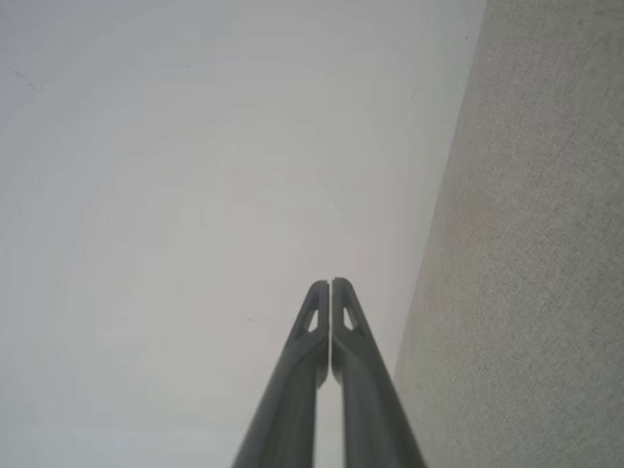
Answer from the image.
How far is the spot at (x=550, y=40) from where the picture was taken, in mm? Leave out the unit.
191
Need depth of the spot at (x=449, y=405) from the camera. Measure in mm. Leave out the unit.
311
How far is the spot at (x=558, y=269) from where the picture was taken, in mm? Leave out the unit.
174
Camera distance of the spot at (x=535, y=318), in mm? Leave out the unit.
190
If I'm looking through this camera, how far away is the spot at (x=548, y=104), in mm? Leave out the unit.
190
How far is the spot at (x=426, y=337) from me, looking through this camera, in mm? Leave out the unit.
407
How far is the spot at (x=597, y=117) from me, looking through this camera, in mm? Leave out the unit.
152
